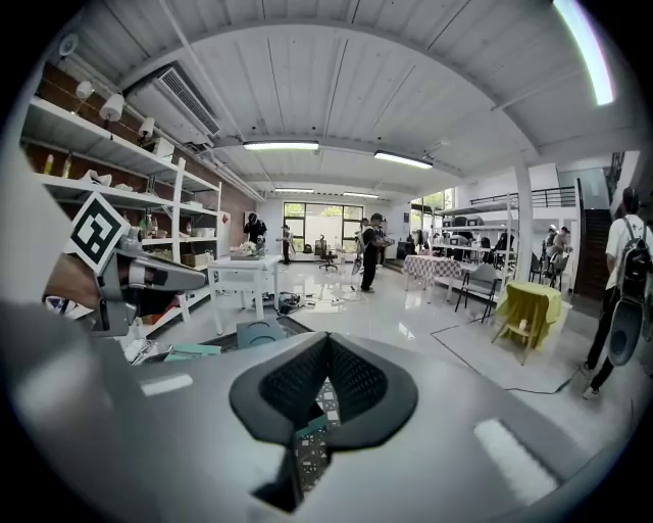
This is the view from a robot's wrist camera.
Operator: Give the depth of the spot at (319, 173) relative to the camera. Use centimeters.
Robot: 389.8
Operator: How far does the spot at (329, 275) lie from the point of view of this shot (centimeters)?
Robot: 419.3
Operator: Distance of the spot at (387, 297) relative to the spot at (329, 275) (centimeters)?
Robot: 188.8
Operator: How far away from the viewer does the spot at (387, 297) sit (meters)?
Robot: 2.645
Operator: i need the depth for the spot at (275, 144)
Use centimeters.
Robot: 195.4
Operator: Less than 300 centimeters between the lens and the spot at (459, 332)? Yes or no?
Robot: Yes
